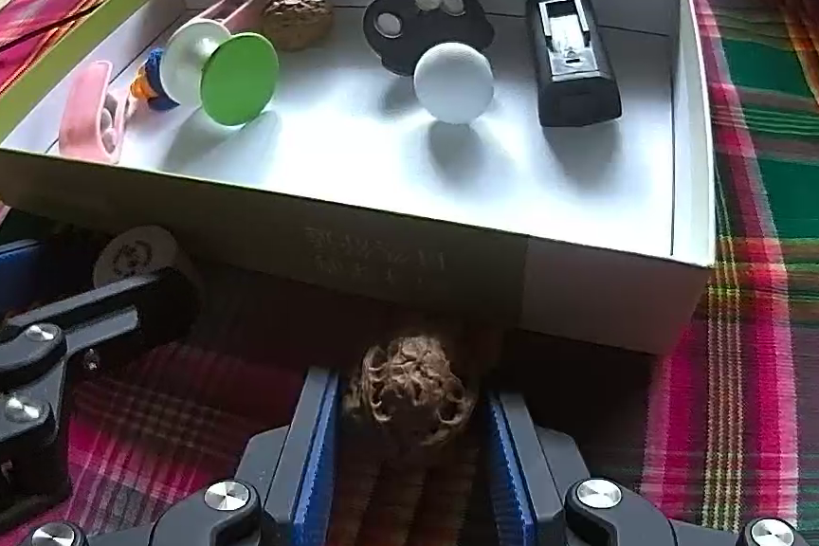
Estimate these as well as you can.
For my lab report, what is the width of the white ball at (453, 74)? Approximately 1.0 in
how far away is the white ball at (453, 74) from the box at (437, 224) Approximately 2.9 in
